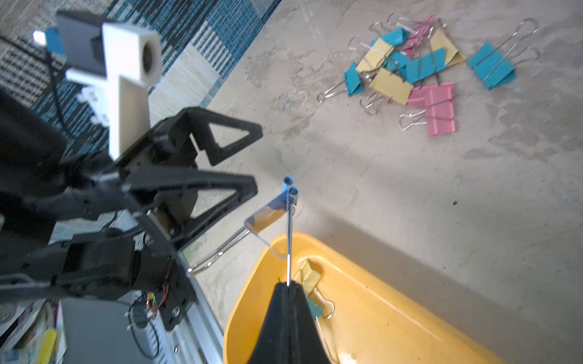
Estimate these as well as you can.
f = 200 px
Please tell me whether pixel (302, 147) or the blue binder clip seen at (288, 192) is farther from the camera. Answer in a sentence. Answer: Of pixel (302, 147) and the blue binder clip seen at (288, 192), the one farther from the camera is pixel (302, 147).
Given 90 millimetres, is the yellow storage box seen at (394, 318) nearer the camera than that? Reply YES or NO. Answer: NO
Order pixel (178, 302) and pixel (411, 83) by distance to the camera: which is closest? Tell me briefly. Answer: Depth-wise, of pixel (178, 302) and pixel (411, 83), the nearer is pixel (411, 83).
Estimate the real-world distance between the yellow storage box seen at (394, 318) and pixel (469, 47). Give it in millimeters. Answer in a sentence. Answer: The real-world distance between the yellow storage box seen at (394, 318) and pixel (469, 47) is approximately 345 millimetres.
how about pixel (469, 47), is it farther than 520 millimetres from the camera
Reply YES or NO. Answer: NO
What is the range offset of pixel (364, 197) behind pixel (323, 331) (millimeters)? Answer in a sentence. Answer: From the camera, pixel (364, 197) is more distant than pixel (323, 331) by 37 millimetres.
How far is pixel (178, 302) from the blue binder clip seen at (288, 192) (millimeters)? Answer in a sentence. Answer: The distance of pixel (178, 302) from the blue binder clip seen at (288, 192) is about 350 millimetres.
